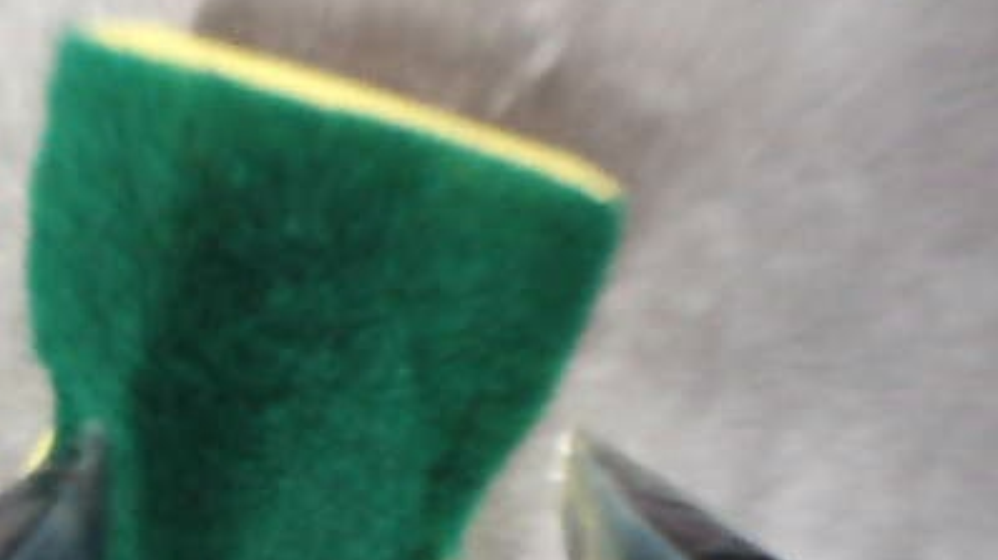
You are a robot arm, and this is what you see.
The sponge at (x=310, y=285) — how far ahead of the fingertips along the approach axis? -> About 0.6cm
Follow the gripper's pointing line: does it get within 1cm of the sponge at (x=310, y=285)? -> Nope
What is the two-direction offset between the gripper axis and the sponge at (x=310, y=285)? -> Left: 0.3cm, up: 2.1cm
